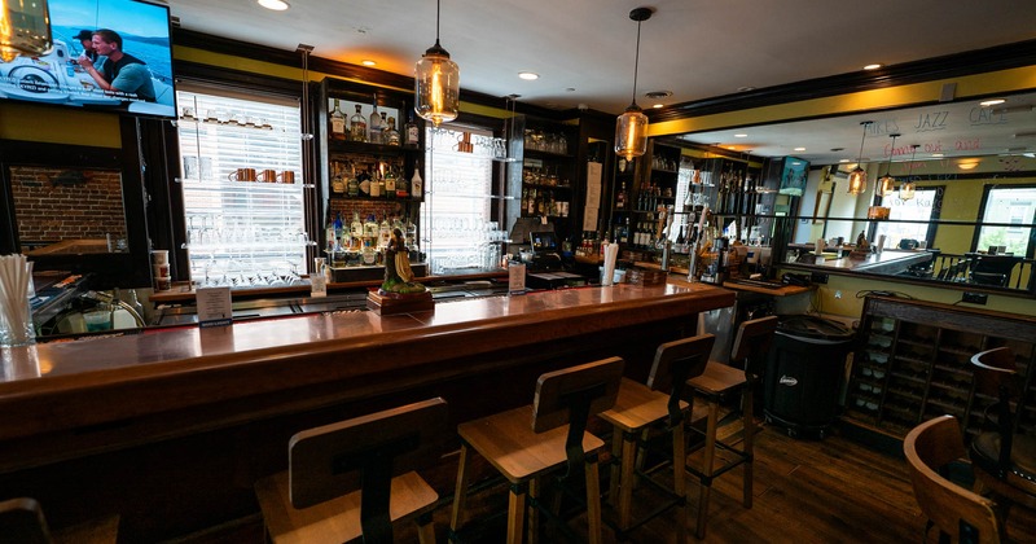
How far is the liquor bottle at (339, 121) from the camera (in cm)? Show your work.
Opposite edges: (337, 98), (337, 139)
Real size: about 35.2 cm
Apparent size = 139 - 98 = 41 px
Focal length: about 430 px
Depth = focal length * real size / apparent size = 430 * 35.2 / 41 = 369.2 cm
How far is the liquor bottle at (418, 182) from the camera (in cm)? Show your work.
Opposite edges: (416, 166), (417, 198)
Real size: about 30.7 cm
Apparent size = sqrt((417 - 416)^2 + (198 - 166)^2) = 32 px
Depth = focal length * real size / apparent size = 430 * 30.7 / 32 = 412.5 cm
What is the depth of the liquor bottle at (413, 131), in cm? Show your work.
Opposite edges: (414, 110), (414, 148)
Real size: about 35.6 cm
Apparent size = 148 - 110 = 38 px
Depth = focal length * real size / apparent size = 430 * 35.6 / 38 = 402.8 cm
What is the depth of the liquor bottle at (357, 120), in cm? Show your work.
Opposite edges: (357, 104), (358, 141)
Real size: about 33.2 cm
Apparent size = sqrt((358 - 357)^2 + (141 - 104)^2) = 37 px
Depth = focal length * real size / apparent size = 430 * 33.2 / 37 = 385.8 cm
